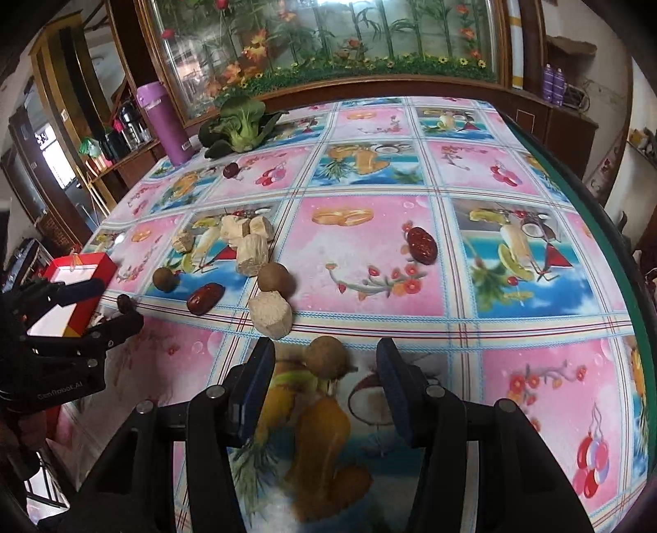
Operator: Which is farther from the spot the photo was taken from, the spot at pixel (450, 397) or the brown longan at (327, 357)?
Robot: The brown longan at (327, 357).
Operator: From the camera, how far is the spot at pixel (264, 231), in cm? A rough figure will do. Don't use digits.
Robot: Twenty centimetres.
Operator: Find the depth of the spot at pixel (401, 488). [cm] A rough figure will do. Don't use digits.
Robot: Nine centimetres.
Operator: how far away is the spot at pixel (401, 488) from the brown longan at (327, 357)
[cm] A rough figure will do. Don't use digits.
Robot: Eight centimetres.
